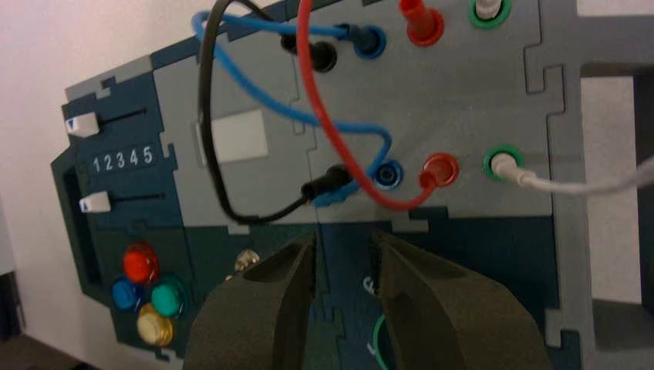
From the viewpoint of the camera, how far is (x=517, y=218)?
4.94 inches

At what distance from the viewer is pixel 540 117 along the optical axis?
0.117 m

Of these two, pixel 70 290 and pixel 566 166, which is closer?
pixel 566 166

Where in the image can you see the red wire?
(324, 116)

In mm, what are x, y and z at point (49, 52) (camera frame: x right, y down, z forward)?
(-332, -157, 393)

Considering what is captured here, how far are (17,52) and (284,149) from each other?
48.1 cm

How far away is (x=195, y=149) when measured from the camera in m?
0.194

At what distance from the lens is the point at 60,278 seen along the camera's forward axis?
1.583 feet

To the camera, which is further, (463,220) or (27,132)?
(27,132)

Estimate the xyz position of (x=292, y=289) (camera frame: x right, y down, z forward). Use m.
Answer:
(-0.008, 0.027, 0.084)

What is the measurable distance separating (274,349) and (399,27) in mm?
124

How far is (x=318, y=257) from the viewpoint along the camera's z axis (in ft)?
0.554

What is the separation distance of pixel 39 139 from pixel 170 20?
0.962 feet

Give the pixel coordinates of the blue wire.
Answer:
[265, 97]

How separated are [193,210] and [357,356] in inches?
5.02

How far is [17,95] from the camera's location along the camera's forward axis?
0.443 m

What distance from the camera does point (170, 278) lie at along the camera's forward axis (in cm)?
22.4

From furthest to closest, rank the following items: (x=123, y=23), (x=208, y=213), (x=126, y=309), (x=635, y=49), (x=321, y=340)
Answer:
(x=123, y=23) → (x=126, y=309) → (x=208, y=213) → (x=321, y=340) → (x=635, y=49)

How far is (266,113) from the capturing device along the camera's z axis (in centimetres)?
16.8
